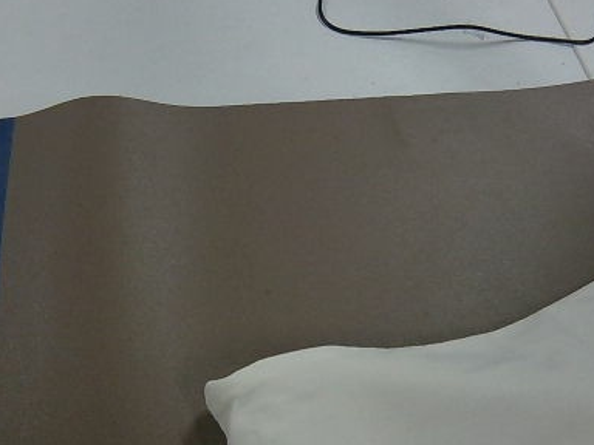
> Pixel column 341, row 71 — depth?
56.8 centimetres
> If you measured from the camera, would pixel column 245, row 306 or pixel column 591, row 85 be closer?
pixel column 245, row 306
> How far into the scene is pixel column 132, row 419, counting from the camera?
28.3 centimetres
